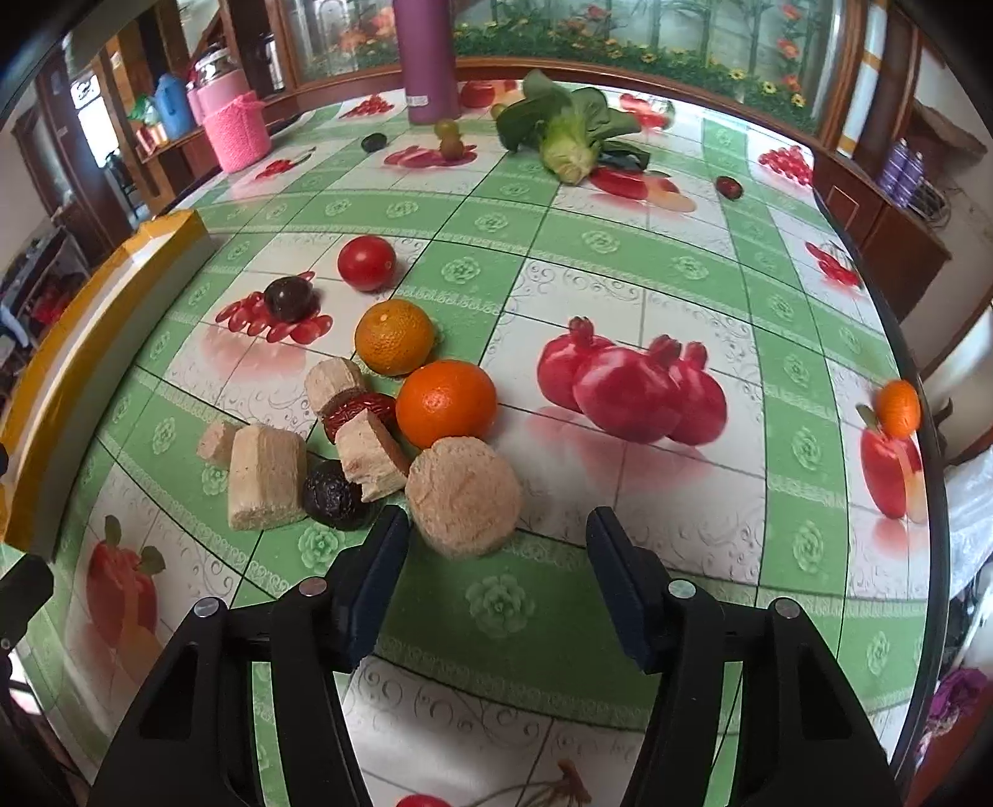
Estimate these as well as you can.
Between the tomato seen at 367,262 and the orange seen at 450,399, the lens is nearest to the orange.
